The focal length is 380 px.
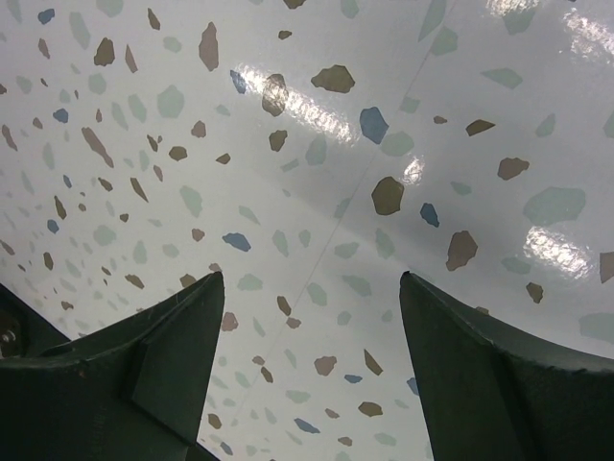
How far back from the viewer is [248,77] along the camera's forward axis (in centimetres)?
17.8

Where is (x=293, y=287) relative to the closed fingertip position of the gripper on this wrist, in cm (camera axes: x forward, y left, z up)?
(7.1, 1.1, -1.2)

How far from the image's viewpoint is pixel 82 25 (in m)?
0.208

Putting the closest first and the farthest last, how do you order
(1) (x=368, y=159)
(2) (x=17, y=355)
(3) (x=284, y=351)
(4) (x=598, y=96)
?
(4) (x=598, y=96)
(1) (x=368, y=159)
(3) (x=284, y=351)
(2) (x=17, y=355)

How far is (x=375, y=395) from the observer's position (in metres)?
0.228

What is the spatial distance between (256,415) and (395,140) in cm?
23.5

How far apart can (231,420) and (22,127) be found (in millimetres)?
273

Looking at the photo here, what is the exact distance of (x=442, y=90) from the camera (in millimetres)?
146

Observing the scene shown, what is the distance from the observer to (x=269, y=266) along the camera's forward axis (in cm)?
22.2

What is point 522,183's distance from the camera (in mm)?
147

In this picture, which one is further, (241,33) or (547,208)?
(241,33)

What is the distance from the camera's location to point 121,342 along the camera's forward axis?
0.080 metres

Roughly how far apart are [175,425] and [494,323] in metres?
0.086

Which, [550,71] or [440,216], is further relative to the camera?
[440,216]

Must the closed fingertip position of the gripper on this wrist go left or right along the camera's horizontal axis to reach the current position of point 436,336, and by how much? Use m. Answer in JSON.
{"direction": "right", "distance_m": 0.036}

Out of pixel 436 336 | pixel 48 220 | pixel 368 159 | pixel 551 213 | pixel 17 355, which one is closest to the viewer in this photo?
pixel 436 336

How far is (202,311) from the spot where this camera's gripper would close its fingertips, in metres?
0.046

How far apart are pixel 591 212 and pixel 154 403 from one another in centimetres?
15.9

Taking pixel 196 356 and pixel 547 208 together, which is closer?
pixel 196 356

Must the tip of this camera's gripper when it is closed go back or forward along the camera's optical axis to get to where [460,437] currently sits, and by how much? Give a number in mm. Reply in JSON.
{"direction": "back", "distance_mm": 61}

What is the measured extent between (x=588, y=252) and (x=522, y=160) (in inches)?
1.78

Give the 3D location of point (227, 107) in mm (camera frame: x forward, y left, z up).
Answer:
(190, 44, 65)

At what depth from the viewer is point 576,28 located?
0.401 feet

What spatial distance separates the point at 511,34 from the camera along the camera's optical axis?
130 millimetres

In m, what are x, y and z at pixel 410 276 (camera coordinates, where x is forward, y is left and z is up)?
(0.143, -0.036, -0.015)

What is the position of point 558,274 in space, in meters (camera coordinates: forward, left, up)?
(0.155, -0.102, -0.016)

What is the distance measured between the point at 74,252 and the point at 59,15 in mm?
175
